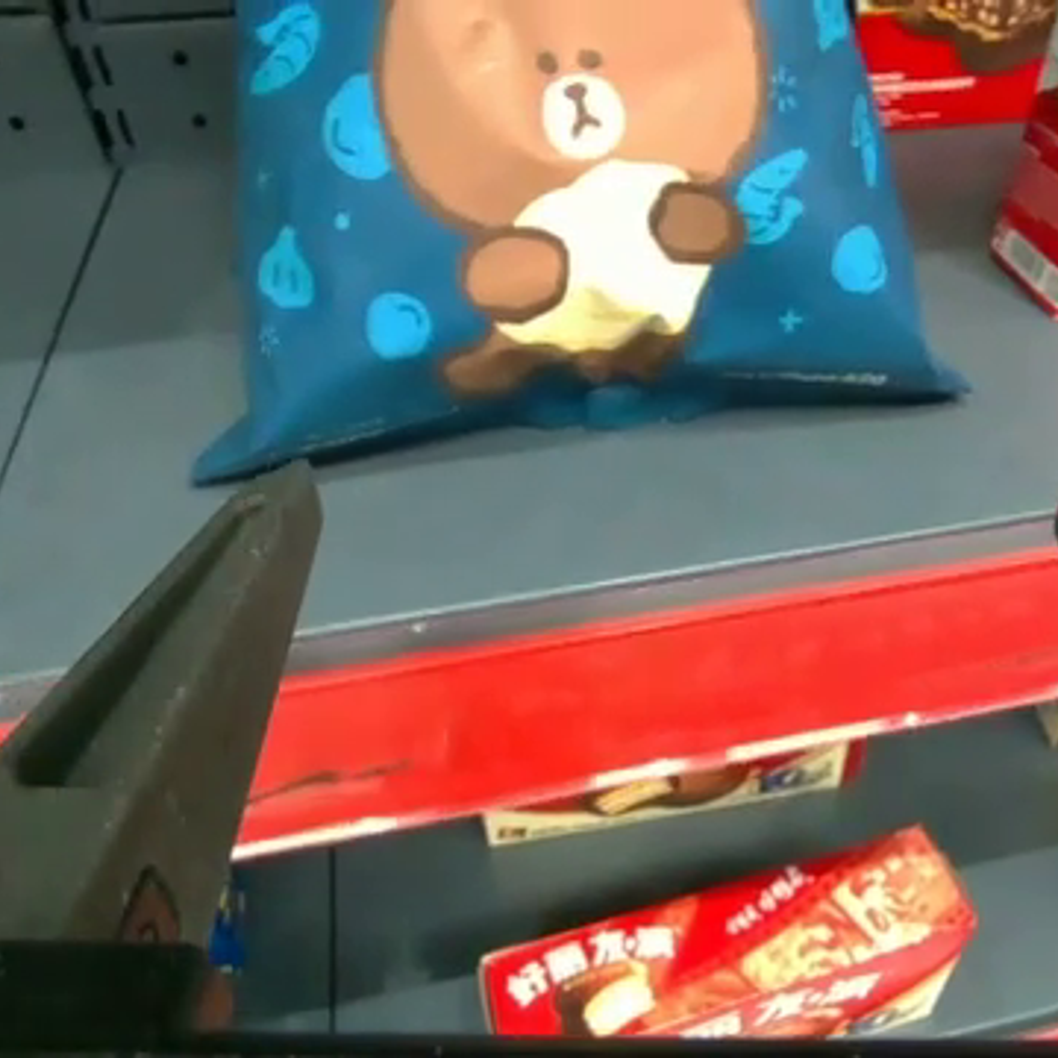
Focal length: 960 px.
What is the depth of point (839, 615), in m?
0.235
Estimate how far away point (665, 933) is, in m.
0.492
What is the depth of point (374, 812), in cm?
22.5
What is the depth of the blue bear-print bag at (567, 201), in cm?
24.7
